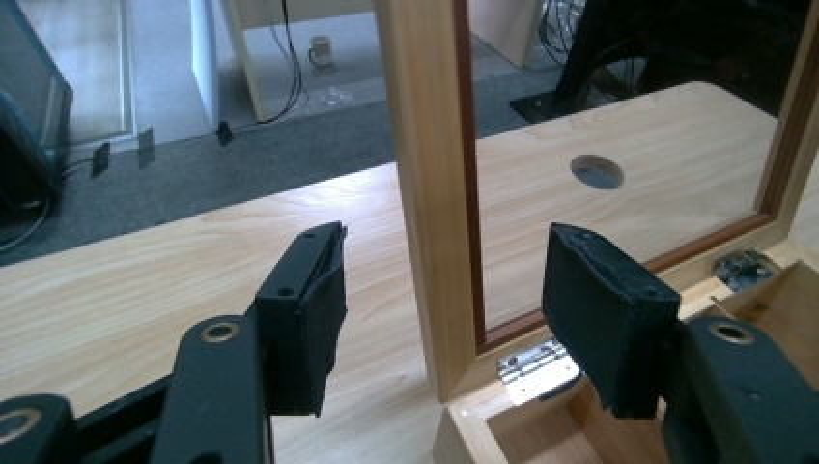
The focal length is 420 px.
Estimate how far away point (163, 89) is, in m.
1.678
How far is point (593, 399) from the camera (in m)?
0.212
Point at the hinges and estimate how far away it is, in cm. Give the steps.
Pixel: (536, 366)
Edge pixels: (529, 350), (549, 394)
Apparent size = √((549 - 529)² + (394 - 350)²) = 48 px
Real size ≈ 2.0 cm
Distance = focal length · real size / apparent size = 420 · 2.0 / 48 = 17.5 cm
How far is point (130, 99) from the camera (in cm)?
162.5
